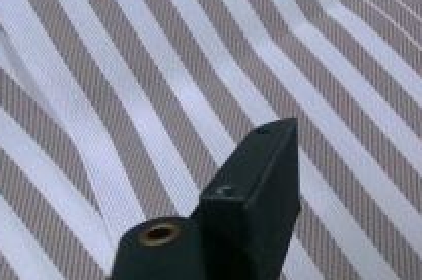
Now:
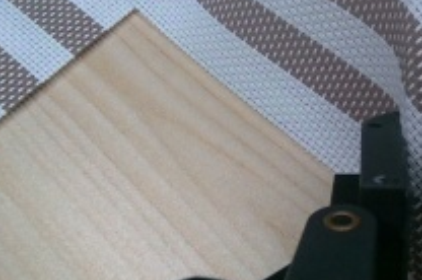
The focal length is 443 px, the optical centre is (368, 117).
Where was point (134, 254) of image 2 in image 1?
out of view
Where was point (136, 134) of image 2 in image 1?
out of view
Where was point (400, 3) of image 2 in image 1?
out of view
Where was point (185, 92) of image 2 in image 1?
out of view
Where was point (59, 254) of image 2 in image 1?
out of view
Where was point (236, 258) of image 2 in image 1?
out of view
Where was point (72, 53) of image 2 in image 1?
out of view
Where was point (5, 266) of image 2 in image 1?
out of view
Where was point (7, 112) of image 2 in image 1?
out of view
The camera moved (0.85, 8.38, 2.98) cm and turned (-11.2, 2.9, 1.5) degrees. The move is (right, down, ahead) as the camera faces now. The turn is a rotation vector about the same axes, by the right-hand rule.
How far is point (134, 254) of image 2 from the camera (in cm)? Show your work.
Same point in image 1: out of view, so can't triangulate
Depth ~ 10.6 cm
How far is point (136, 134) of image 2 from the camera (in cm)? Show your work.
Same point in image 1: out of view, so can't triangulate
Depth ~ 11.9 cm
